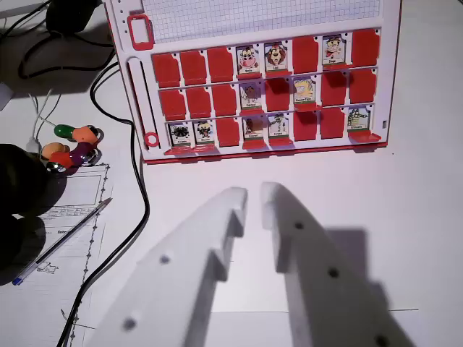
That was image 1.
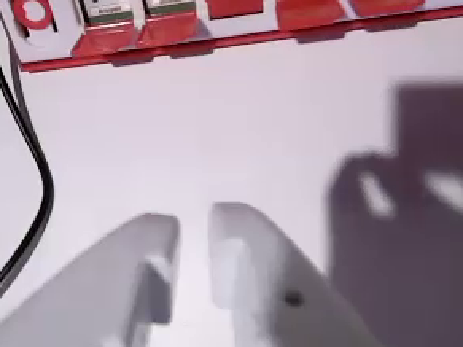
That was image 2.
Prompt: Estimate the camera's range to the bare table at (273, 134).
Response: 0.275 m.

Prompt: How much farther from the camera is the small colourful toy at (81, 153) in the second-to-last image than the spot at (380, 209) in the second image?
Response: 0.073 m.

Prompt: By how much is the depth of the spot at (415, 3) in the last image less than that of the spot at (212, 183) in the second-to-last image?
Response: 0.060 m.

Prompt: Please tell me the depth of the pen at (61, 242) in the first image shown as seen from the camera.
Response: 0.309 m.

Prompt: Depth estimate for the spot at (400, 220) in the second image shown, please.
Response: 0.267 m.

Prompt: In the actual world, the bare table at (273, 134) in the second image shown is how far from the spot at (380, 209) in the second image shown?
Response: 0.060 m.

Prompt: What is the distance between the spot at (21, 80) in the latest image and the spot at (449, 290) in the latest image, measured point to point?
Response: 0.234 m.

